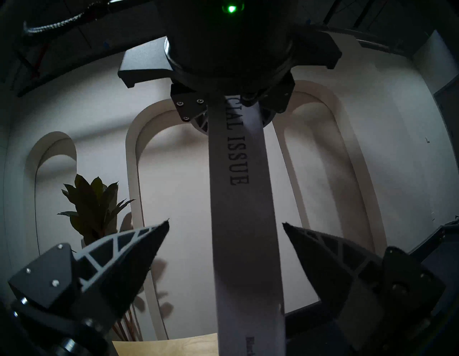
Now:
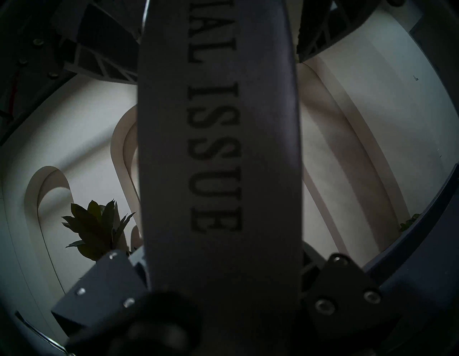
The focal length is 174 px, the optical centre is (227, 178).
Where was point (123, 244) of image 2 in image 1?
[112, 226]
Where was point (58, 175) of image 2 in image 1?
[67, 143]
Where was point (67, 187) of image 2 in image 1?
[74, 158]
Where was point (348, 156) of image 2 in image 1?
[344, 199]
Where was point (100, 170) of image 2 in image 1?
[111, 151]
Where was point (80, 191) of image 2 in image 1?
[86, 165]
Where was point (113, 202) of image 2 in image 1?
[116, 185]
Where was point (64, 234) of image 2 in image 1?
[60, 201]
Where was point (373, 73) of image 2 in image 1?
[387, 128]
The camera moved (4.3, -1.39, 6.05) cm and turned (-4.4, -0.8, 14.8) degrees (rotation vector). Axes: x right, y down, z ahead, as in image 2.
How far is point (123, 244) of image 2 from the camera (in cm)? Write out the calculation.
In image 1: (112, 226)
Lens distortion: too large to triangulate
Depth ≈ 126.4 cm
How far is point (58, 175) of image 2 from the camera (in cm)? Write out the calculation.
In image 1: (67, 143)
Lens distortion: too large to triangulate
Depth ≈ 156.4 cm
